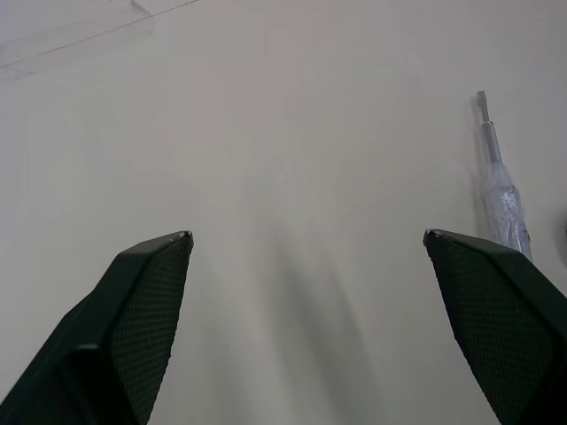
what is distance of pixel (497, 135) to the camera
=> Maybe 17.1 cm.
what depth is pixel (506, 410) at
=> Pixel (506, 410) sits about 6.6 cm away.
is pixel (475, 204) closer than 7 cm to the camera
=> no
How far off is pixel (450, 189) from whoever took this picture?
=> The depth is 16.3 cm.
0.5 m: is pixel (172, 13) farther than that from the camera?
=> no
